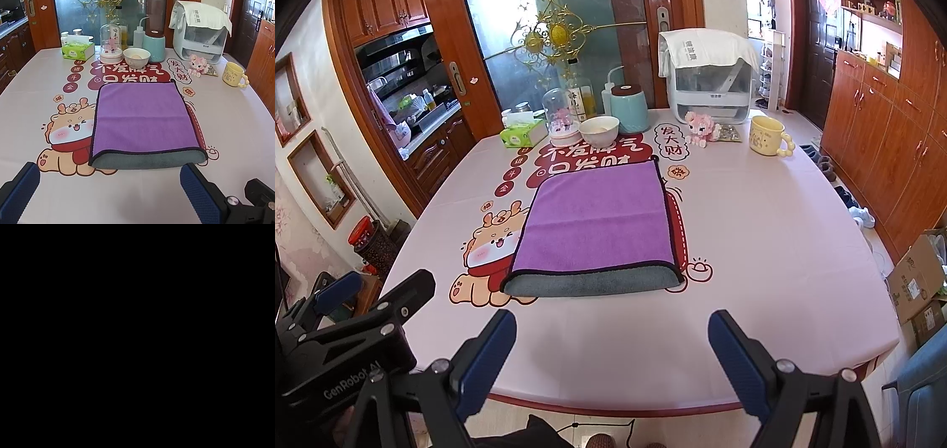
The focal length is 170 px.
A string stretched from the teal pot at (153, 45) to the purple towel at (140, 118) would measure 37.1 centimetres.
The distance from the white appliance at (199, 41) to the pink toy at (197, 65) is 15.7 centimetres.
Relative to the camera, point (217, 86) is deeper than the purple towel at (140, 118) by 18.4 centimetres.
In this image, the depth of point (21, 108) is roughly 46.7 centimetres.
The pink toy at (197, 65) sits 67.2 centimetres from the camera.
